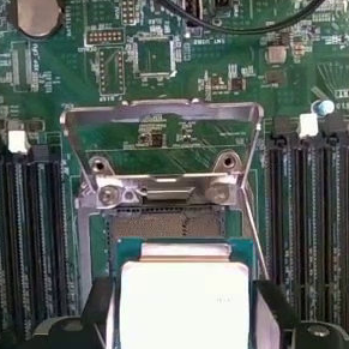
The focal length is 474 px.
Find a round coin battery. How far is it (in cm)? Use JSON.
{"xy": [36, 13], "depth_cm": 19.8}
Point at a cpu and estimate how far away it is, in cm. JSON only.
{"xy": [185, 321], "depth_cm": 13.9}
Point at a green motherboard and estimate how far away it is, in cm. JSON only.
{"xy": [149, 51], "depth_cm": 20.2}
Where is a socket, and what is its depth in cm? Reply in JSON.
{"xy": [166, 222], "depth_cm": 20.1}
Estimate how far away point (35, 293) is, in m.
0.21
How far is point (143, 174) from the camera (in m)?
0.21
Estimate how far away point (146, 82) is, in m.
0.20
